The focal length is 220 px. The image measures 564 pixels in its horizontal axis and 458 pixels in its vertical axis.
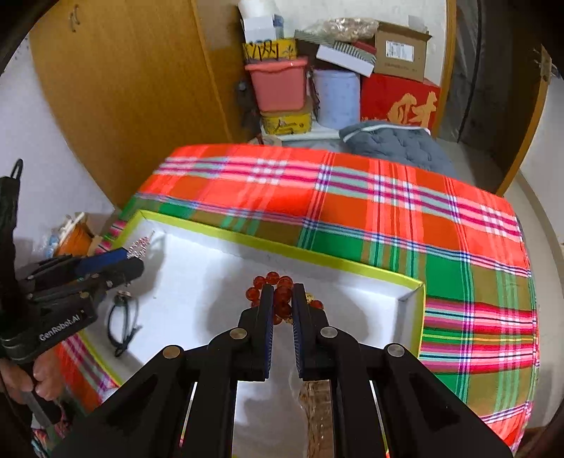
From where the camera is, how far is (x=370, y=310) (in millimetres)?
149

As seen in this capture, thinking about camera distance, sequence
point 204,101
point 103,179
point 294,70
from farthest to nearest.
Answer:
point 103,179, point 294,70, point 204,101

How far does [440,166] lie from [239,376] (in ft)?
2.45

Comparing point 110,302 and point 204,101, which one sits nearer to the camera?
point 110,302

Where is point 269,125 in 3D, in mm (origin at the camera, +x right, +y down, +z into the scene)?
(-42, -428, 759)

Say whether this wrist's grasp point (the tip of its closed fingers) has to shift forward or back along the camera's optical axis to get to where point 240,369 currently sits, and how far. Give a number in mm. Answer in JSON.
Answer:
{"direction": "back", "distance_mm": 67}

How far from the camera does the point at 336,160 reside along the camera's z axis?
253 millimetres

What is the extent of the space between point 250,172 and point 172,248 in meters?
0.13

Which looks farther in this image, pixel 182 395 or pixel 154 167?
pixel 154 167

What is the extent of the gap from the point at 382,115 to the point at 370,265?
909 millimetres

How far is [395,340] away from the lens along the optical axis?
0.433 feet

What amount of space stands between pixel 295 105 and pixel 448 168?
0.59 m

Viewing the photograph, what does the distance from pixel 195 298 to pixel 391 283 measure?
15.6 cm

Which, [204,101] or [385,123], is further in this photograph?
[385,123]

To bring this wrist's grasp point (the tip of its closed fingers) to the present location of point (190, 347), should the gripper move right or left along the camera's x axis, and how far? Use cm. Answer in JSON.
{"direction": "left", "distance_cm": 7.3}

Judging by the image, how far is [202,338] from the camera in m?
0.15

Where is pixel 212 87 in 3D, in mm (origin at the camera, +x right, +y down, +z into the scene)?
(-184, -403, 465)

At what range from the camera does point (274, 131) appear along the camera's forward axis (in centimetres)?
77.4

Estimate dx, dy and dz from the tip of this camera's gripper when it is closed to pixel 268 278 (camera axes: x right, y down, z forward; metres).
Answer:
(-0.010, -0.009, 0.014)

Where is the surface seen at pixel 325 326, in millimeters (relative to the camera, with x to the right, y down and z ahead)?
(18, 37, 83)

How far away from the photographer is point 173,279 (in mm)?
183

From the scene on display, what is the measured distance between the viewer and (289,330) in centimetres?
14.9

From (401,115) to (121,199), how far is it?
142.5 centimetres

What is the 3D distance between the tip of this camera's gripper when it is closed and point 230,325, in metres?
0.06

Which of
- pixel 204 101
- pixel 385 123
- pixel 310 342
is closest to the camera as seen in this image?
pixel 310 342

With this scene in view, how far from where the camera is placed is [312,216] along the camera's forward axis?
20.9cm

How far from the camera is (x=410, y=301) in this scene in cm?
13.6
